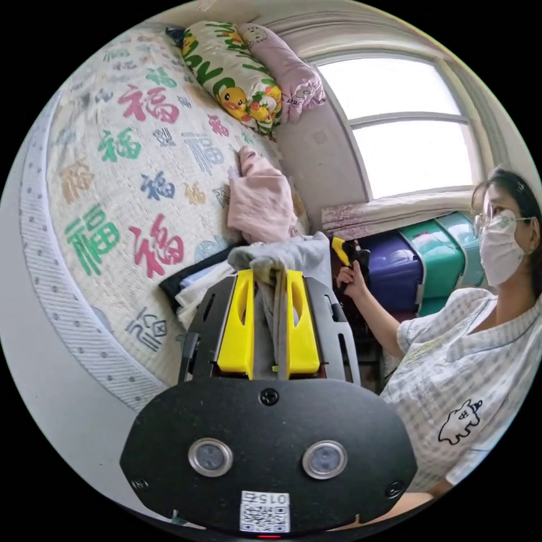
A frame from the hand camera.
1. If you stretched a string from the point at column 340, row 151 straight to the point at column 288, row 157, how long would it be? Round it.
49 cm
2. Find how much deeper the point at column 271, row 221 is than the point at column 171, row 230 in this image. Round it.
23 cm behind.
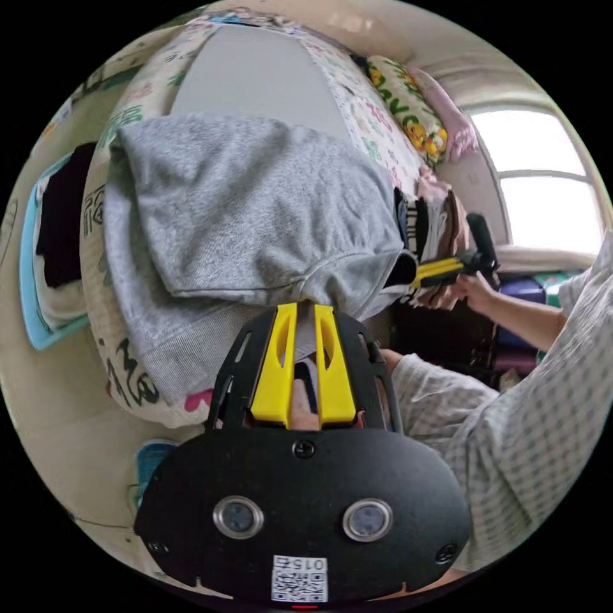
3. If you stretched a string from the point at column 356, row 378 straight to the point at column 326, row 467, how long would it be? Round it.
4 cm
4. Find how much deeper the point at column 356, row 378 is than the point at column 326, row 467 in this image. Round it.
3 cm behind.
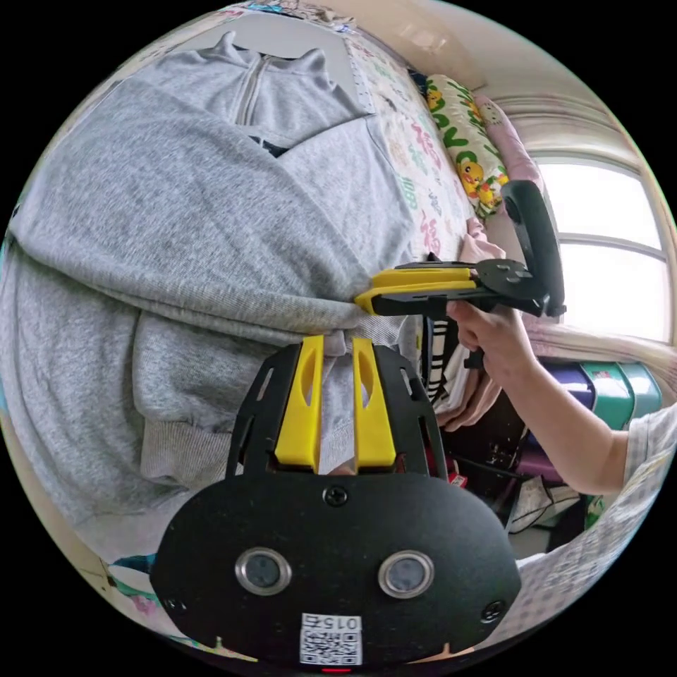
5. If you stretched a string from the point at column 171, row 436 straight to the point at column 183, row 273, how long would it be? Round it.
13 cm
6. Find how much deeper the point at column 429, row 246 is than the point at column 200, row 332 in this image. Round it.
30 cm behind.
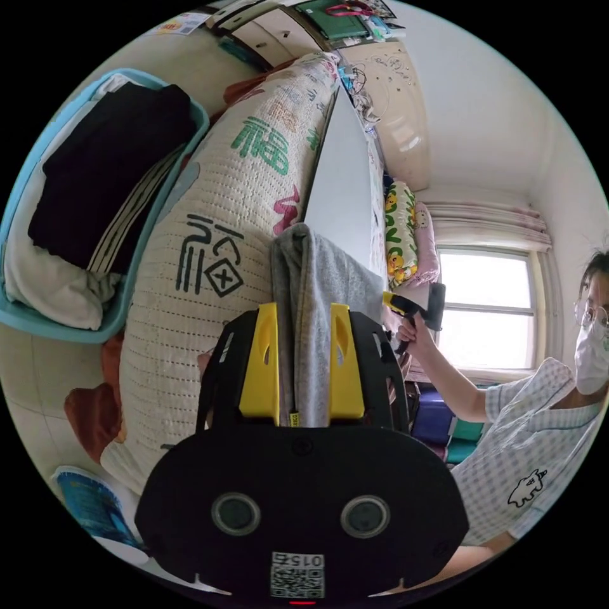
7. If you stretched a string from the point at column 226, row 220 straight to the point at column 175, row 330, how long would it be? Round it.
12 cm
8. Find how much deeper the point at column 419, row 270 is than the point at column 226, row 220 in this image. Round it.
133 cm behind.
